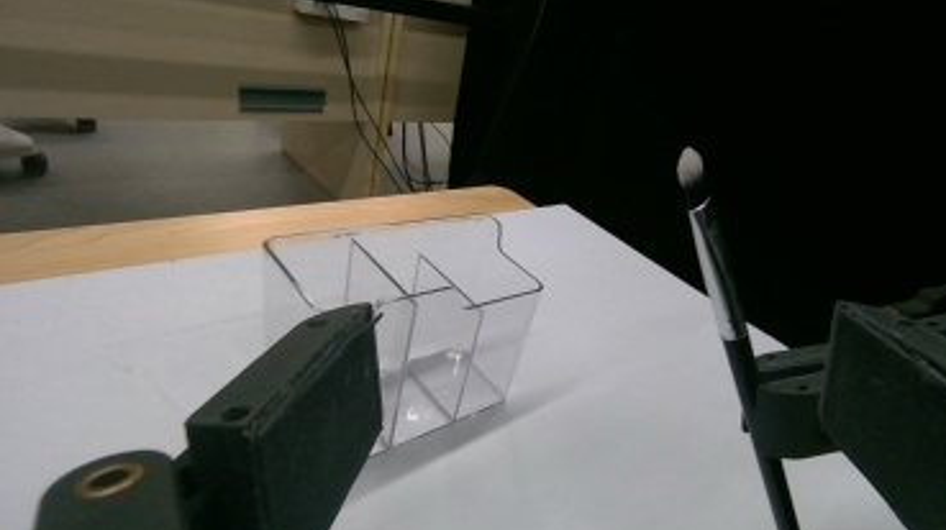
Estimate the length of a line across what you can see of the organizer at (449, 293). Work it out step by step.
Real span ≈ 11.0 cm
Edge pixels: (394, 226), (417, 434)
Span in pixels = √((417 - 394)² + (434 - 226)²) = 209 px
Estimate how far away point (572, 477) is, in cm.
30.7
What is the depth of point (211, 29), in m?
1.175
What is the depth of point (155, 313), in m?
0.324
